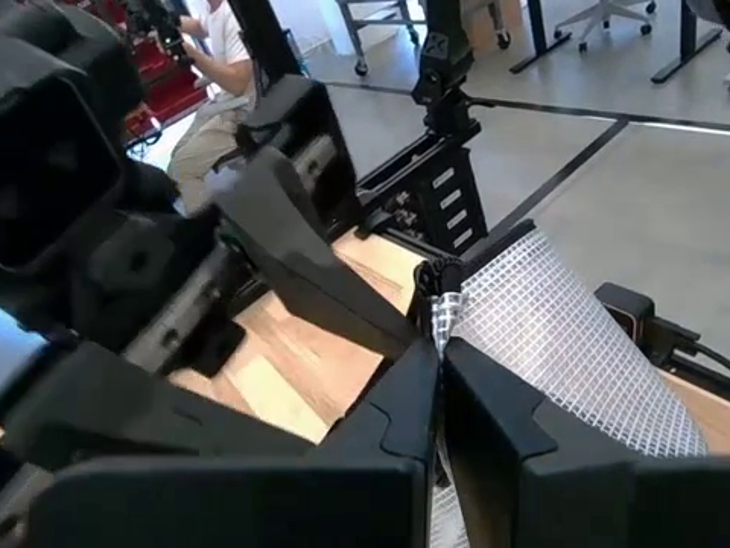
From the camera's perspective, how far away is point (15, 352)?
276.1 cm

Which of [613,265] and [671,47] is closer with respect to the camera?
[613,265]

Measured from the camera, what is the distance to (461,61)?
0.74 meters

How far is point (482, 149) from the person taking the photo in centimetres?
267.7

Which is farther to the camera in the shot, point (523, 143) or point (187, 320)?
point (523, 143)

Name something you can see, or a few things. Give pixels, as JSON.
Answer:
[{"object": "mesh pouch", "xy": [554, 343]}]

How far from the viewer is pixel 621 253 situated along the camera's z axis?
68.17 inches

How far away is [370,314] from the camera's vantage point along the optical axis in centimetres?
13.4

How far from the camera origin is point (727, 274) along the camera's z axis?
58.94 inches

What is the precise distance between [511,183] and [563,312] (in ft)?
7.66

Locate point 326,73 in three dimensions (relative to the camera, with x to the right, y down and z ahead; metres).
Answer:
(-0.351, -1.848, 4.591)

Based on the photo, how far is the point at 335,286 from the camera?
0.14 meters

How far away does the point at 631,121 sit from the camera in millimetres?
2314

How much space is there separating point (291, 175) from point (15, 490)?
116mm

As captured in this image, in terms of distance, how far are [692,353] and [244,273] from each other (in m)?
0.36

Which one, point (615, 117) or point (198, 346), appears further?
point (615, 117)

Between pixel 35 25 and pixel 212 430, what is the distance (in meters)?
0.11

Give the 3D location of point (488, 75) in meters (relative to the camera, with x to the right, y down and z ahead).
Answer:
(0.884, -1.411, 3.451)
